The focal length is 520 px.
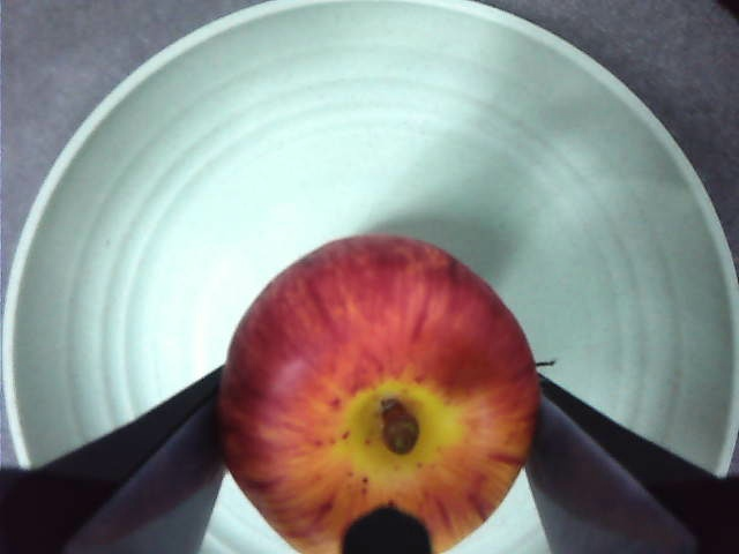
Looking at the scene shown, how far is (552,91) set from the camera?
142mm

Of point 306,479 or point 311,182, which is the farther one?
point 311,182

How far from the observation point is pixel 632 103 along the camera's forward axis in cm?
13.7

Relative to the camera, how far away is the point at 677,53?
0.519 ft

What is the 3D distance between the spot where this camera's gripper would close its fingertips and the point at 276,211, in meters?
0.060

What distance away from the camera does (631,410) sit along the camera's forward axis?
154mm

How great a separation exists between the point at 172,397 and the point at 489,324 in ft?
0.221

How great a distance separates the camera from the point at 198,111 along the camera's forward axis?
144mm

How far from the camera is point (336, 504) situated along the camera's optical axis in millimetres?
98

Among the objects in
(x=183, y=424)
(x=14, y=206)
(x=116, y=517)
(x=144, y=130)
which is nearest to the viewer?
(x=116, y=517)

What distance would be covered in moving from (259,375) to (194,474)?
0.078 feet

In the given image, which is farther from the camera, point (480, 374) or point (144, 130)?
point (144, 130)

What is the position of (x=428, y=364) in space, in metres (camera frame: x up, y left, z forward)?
(-0.017, -0.009, 0.097)

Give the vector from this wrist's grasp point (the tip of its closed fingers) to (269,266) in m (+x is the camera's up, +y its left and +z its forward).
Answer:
(0.029, 0.033, 0.025)

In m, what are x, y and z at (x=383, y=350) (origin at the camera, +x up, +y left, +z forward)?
(-0.014, -0.001, 0.096)

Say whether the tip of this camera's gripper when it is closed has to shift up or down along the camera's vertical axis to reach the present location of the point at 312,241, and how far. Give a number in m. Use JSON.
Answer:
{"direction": "up", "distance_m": 0.036}

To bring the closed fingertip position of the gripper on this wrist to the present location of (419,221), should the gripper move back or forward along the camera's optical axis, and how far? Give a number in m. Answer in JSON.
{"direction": "forward", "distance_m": 0.024}

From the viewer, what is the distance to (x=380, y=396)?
0.318 ft

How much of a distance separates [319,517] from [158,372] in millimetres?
82

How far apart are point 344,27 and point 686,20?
104 mm

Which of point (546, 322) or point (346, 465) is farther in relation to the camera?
point (546, 322)

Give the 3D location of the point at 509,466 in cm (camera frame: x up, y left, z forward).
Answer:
(-3.8, -2.6, 10.4)

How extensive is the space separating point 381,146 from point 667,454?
0.107 m

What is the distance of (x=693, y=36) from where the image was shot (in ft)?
0.518

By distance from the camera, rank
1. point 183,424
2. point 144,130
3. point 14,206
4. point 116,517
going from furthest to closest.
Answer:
point 14,206 → point 144,130 → point 183,424 → point 116,517

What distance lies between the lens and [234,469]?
104 millimetres
